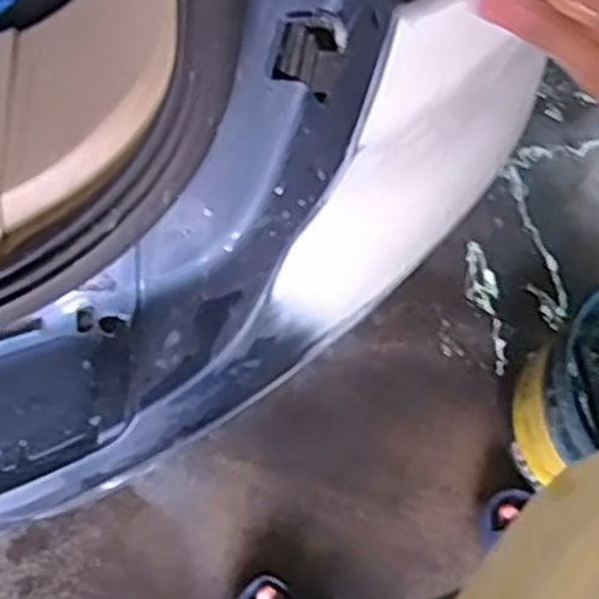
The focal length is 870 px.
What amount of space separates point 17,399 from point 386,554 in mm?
879

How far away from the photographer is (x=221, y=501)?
1.297m

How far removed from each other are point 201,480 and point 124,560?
15.5cm

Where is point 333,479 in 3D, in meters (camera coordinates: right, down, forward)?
(0.049, 0.265, 1.317)

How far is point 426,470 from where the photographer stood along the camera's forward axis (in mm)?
1325

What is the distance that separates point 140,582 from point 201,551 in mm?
96

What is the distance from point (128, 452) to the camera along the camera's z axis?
1.795 ft

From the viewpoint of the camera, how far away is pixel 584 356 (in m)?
1.232

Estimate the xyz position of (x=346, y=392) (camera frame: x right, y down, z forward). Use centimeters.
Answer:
(7.1, 14.0, 134.3)

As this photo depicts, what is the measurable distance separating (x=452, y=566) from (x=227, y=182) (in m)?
0.940

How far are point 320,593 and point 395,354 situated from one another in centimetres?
36.7

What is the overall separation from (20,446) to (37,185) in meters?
0.157

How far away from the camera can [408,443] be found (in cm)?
133.6

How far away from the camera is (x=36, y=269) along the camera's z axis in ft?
1.613

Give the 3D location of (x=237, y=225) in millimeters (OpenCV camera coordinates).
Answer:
(-38, -45, 529)

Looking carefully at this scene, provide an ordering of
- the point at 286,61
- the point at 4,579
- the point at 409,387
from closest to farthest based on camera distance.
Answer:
the point at 286,61, the point at 4,579, the point at 409,387

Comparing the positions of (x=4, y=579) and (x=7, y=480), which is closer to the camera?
(x=7, y=480)

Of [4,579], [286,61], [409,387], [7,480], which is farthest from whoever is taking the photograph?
[409,387]

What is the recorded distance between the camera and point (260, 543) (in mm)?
1294

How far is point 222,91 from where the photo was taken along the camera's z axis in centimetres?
41.0

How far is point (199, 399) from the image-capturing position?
1.798ft

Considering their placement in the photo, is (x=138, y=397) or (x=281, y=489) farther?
(x=281, y=489)

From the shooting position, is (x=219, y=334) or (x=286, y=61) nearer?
(x=286, y=61)
